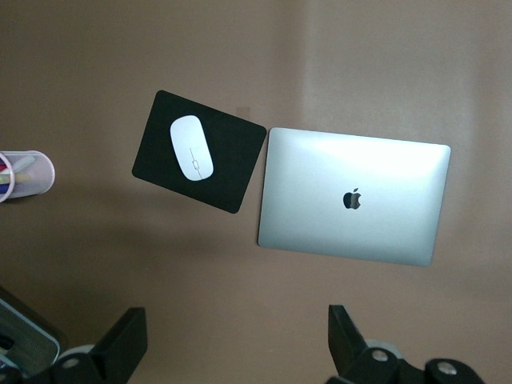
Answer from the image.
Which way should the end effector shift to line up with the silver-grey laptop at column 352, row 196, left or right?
right
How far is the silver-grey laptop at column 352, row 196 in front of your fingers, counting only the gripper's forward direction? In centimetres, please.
37.0 centimetres
